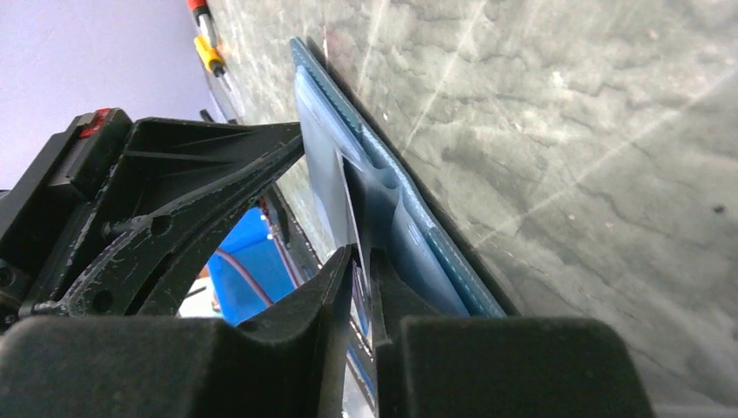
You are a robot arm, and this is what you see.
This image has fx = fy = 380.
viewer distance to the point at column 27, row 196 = 0.14 m.
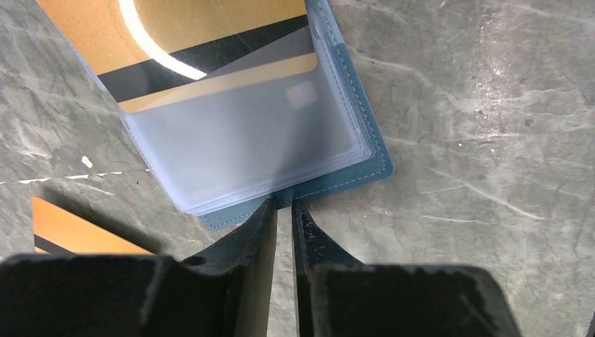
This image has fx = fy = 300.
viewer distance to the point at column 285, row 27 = 0.11 m.
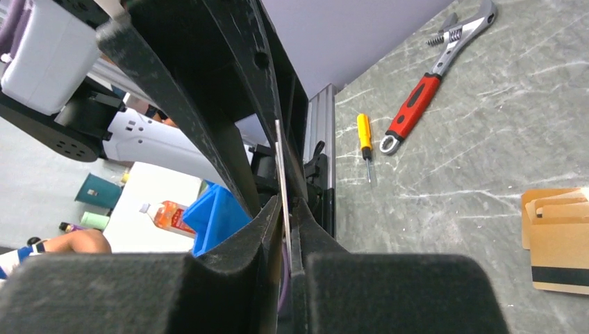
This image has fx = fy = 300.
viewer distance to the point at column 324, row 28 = 0.58 m.
